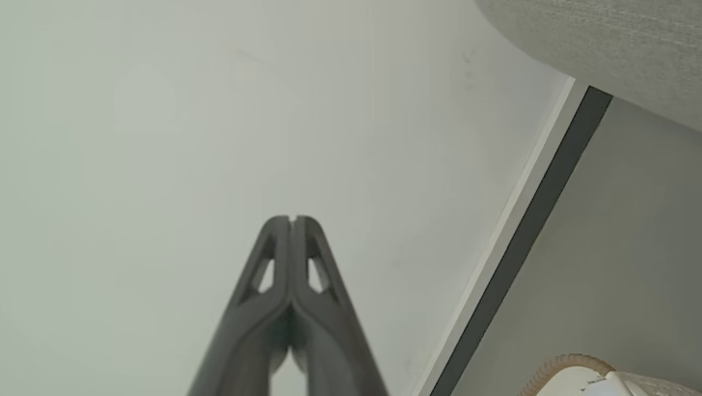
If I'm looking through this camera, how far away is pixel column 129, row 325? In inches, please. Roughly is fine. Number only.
26

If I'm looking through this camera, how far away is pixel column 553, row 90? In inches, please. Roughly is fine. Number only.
25

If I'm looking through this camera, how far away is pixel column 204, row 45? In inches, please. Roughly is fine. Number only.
20

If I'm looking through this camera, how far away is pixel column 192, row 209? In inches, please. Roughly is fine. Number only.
24

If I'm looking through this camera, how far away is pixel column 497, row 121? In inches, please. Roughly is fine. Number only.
25

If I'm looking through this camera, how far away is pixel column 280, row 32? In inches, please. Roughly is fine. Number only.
21

